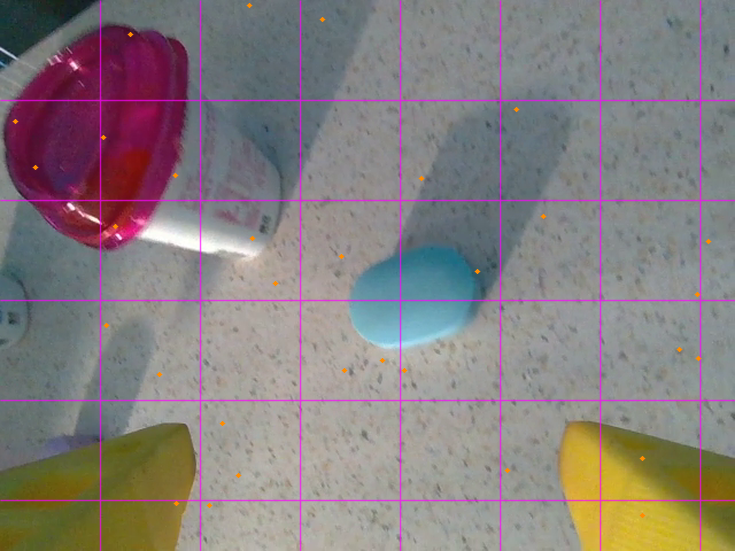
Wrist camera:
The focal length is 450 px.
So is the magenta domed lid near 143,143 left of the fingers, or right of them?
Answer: left
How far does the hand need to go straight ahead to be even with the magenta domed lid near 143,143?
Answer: about 110 mm
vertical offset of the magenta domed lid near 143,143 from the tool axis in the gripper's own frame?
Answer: 43 mm up
